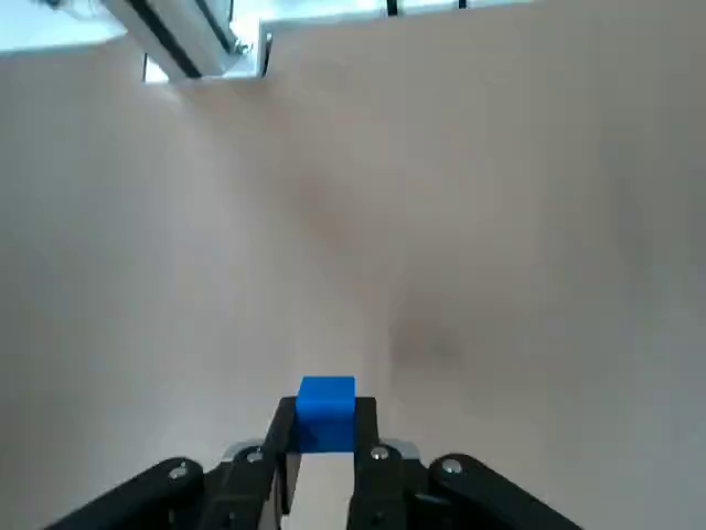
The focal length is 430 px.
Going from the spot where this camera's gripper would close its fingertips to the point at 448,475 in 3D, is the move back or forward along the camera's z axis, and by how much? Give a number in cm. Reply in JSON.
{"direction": "back", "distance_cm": 5.6}

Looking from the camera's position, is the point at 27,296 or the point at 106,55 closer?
the point at 27,296

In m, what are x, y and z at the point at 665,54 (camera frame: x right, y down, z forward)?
(0.168, -0.114, 0.229)

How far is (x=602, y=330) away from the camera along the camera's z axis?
0.203 meters

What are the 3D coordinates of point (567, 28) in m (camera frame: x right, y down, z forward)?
(0.121, -0.135, 0.240)

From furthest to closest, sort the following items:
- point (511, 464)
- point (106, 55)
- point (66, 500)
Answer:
point (106, 55), point (66, 500), point (511, 464)

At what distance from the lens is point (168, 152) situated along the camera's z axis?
0.843 ft

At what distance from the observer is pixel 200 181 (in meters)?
0.250

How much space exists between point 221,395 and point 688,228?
248 mm

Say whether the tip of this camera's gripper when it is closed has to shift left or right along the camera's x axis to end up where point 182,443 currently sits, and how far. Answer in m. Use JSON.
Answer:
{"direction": "left", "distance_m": 0.079}

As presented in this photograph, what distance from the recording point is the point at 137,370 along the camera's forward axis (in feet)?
0.752

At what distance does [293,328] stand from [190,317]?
0.059 m

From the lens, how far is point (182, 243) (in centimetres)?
24.2

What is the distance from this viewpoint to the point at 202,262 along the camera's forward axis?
0.780 ft

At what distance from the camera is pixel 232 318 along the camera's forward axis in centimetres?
22.8

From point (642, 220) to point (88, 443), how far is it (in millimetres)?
307

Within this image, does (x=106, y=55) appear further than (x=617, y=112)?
Yes

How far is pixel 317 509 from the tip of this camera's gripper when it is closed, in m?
0.077

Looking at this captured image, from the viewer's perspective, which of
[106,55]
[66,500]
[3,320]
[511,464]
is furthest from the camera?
[106,55]

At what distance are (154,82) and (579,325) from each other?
285mm

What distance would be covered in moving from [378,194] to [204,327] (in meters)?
0.118

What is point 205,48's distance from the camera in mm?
234

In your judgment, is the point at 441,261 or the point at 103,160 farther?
the point at 103,160

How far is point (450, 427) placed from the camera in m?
0.202

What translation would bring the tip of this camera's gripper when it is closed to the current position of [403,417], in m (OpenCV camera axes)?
(0.032, 0.018, 0.051)

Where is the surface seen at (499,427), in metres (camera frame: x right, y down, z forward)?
(0.068, 0.076, 0.200)

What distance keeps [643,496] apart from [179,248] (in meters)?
0.258
